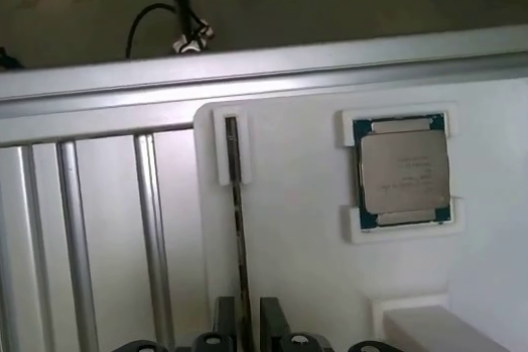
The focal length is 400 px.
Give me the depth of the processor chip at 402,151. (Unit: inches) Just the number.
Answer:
7.4
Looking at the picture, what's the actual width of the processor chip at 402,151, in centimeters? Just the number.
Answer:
4.5
